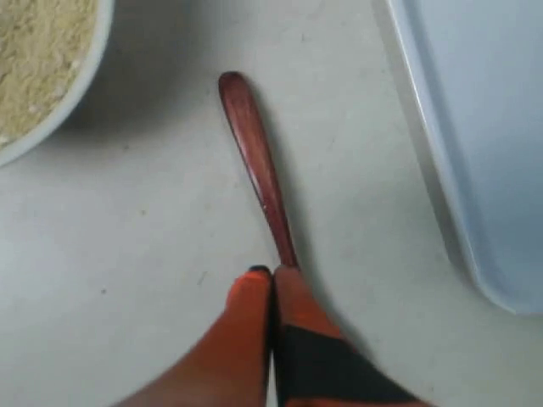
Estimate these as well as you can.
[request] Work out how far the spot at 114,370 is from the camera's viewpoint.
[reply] 19.7 cm
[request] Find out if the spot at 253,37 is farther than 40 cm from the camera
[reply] nope
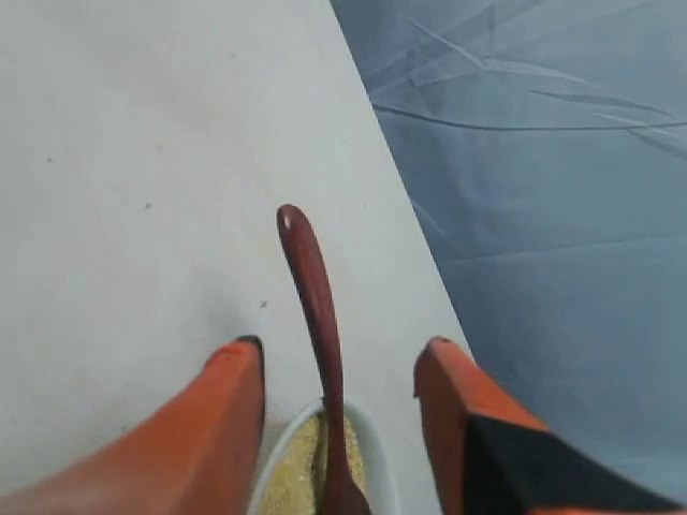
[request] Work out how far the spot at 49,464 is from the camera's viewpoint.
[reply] 16.2 cm
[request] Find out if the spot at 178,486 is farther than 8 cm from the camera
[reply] nope
